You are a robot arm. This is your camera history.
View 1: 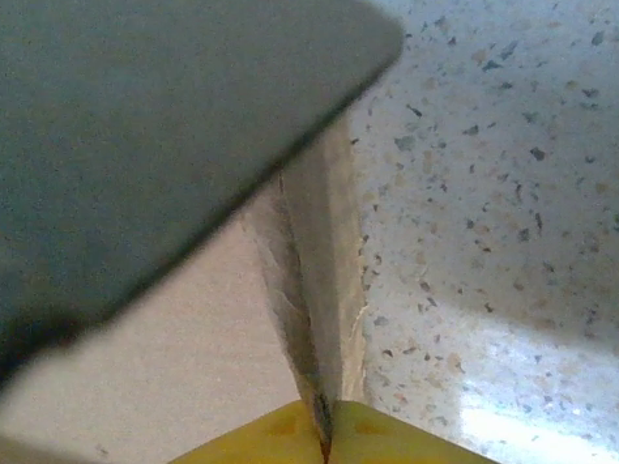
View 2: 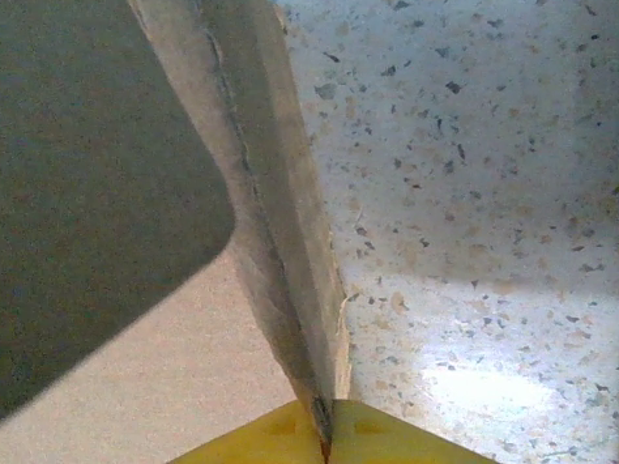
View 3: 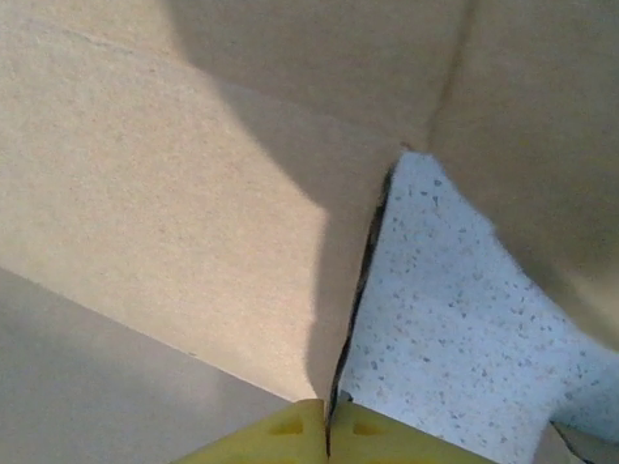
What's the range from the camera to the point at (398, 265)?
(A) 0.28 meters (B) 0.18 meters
(A)
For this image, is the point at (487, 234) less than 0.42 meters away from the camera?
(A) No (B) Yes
(B)
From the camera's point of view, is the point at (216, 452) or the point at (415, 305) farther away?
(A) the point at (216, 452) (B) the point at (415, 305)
(B)
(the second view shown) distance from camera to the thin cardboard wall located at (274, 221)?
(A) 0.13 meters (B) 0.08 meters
(B)
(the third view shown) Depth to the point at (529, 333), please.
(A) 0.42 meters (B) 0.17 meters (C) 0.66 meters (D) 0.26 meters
(D)
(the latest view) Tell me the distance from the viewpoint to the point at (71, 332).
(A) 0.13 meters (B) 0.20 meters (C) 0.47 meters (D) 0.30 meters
(D)
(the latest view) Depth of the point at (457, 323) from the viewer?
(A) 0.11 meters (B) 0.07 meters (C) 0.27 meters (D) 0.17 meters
(C)
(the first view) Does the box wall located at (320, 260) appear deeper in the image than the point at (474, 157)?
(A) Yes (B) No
(A)
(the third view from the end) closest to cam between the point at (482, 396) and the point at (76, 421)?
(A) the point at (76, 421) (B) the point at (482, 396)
(B)
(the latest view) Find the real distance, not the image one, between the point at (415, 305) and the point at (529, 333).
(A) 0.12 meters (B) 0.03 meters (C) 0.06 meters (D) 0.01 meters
(C)
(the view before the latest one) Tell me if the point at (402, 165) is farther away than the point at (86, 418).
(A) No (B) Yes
(A)
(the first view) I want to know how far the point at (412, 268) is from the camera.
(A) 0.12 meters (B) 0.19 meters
(A)
